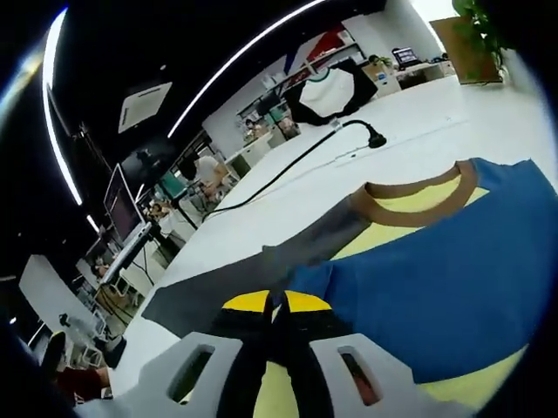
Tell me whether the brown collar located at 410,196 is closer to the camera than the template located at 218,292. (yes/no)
Yes.
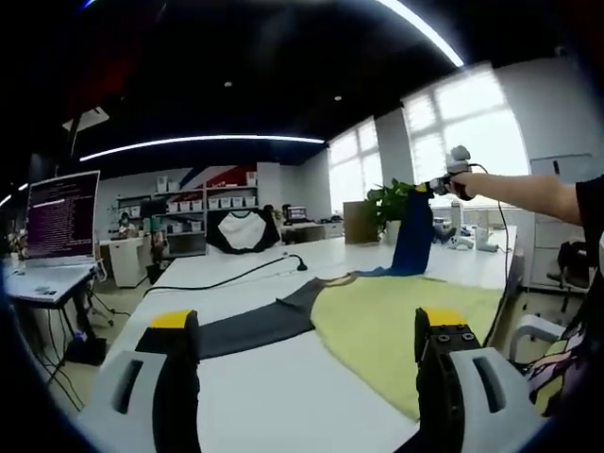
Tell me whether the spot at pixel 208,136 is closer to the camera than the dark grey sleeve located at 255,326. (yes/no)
No.
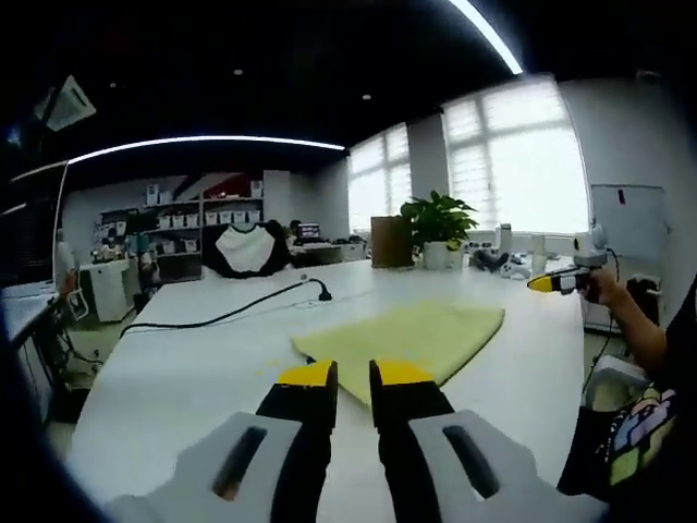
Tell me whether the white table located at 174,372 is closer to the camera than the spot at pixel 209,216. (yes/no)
Yes.
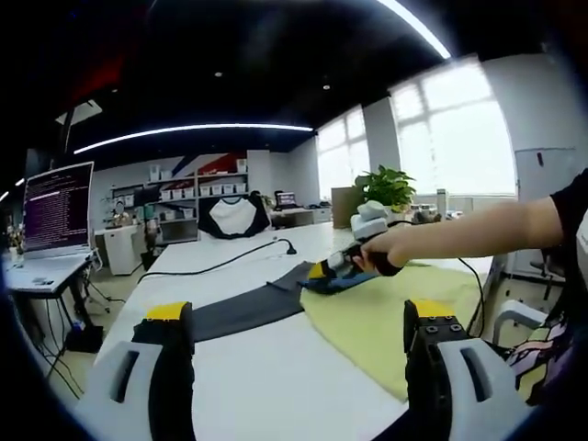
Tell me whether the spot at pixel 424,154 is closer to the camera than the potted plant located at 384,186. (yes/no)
No.
